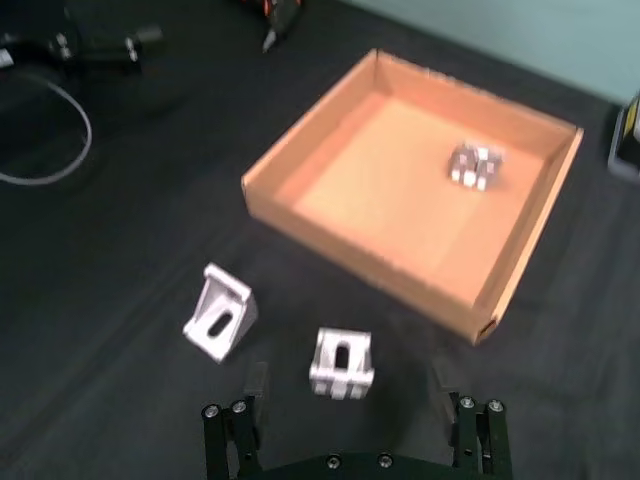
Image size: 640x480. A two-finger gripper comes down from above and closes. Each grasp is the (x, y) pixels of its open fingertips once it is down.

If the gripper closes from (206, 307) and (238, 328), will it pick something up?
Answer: No

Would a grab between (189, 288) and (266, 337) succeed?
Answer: Yes

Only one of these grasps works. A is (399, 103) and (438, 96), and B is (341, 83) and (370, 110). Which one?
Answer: B

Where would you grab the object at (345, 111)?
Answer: [[503, 220], [549, 245]]

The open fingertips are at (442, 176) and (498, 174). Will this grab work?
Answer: Yes

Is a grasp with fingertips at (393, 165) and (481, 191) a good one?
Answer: No

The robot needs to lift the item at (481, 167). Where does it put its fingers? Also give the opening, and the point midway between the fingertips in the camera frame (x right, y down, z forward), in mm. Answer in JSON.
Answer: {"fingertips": [[430, 156], [511, 195]], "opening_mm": 73, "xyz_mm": [128, -56, 333]}

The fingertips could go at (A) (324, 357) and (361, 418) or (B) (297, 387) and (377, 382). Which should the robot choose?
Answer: B

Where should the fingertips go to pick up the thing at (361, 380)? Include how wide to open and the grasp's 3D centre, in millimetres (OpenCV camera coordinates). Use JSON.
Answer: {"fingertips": [[300, 382], [375, 396]], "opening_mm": 47, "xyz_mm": [11, 91, 242]}

